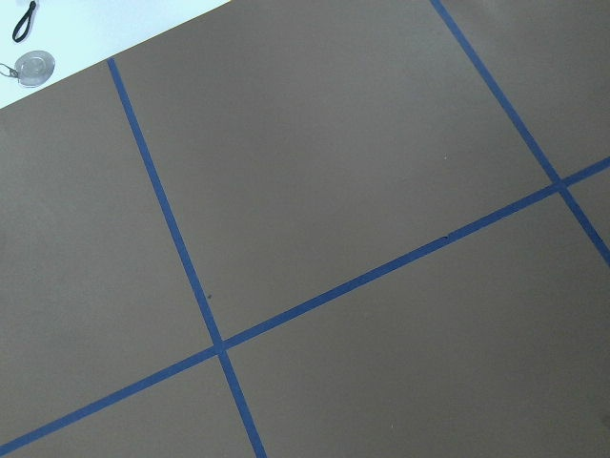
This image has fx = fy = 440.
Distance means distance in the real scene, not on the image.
Point (357, 65) and point (97, 165) sit about 33.9 cm from each other.
Looking at point (71, 42) and point (573, 259), the camera sits closer to point (573, 259).
In this image, the depth of point (285, 286) is roughly 47.9 cm.
